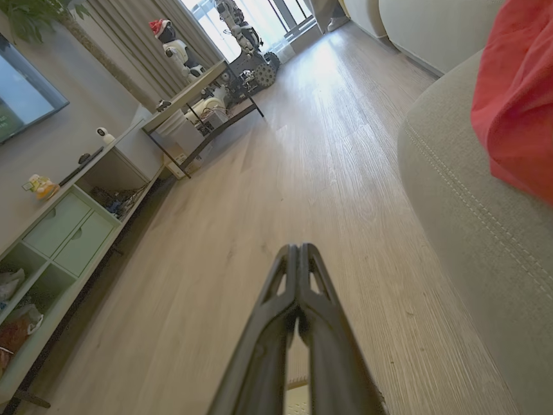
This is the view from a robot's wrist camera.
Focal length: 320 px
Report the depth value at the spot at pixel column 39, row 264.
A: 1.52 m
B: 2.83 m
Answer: A
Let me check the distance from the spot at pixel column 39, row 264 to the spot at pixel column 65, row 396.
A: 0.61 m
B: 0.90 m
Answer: A
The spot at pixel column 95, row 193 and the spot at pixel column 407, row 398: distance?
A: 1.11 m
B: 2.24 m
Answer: B
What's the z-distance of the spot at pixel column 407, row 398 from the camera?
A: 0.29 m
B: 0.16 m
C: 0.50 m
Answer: C
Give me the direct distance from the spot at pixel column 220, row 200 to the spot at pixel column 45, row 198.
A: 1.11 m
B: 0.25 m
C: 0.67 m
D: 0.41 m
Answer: A
